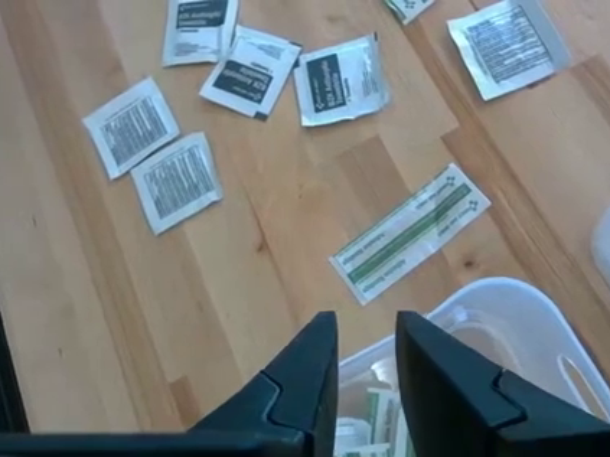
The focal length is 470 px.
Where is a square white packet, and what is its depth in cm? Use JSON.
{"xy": [195, 38], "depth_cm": 31.9}
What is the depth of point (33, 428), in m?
0.288
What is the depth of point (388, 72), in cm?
28.7
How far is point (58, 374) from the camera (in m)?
0.292
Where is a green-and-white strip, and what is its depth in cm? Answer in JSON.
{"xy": [390, 250], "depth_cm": 26.5}
